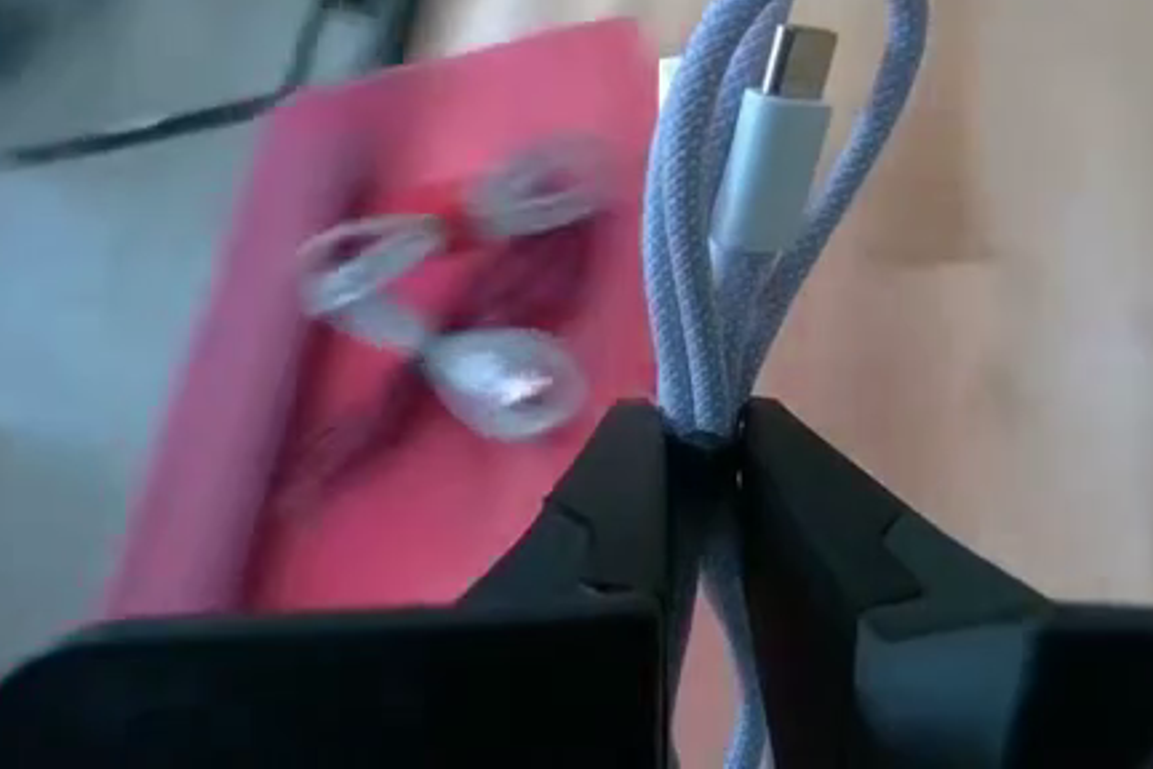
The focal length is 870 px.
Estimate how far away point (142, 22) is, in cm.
254.6
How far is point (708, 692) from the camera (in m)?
0.249
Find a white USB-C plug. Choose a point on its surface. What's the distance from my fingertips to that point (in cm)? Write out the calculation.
Where the fingertips would meet: at (725, 447), depth ≈ 11.0 cm
White USB-C plug: at (778, 116), depth ≈ 9.4 cm
Ahead = object depth - fingertip depth = 9.4 - 11.0 = -1.6 cm
Right of the fingertips ≈ 0.4 cm
Down from the fingertips ≈ -3.9 cm
Distance = √(ahead² + right² + down²) = √((-1.6)² + 0.4² + (-3.9)²) = 4.2 cm
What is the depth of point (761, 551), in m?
0.089
